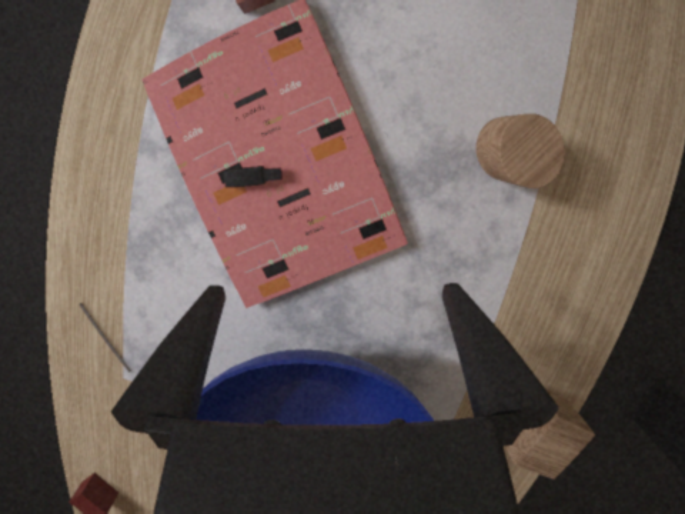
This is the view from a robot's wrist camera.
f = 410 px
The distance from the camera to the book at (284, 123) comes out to 10.2 inches.
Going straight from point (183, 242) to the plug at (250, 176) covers 3.1 inches.
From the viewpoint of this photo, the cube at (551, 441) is 11.2 inches away.
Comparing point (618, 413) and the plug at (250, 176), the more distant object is point (618, 413).
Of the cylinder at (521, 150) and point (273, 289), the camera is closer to the cylinder at (521, 150).
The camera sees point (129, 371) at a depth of 12.5 inches.
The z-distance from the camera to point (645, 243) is 11.8 inches.
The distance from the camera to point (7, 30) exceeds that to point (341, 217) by 17.7 inches.
